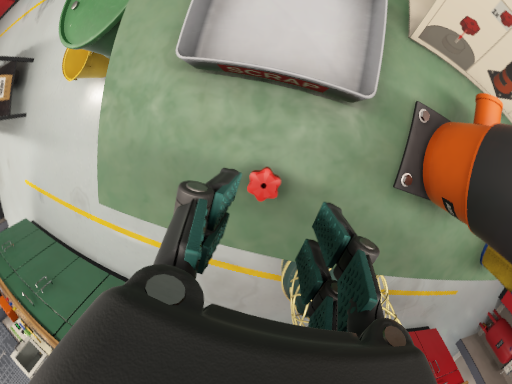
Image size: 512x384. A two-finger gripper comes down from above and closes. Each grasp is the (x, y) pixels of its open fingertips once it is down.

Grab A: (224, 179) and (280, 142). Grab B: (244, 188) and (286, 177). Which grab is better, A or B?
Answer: B

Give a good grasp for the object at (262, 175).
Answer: [[241, 177], [287, 187]]

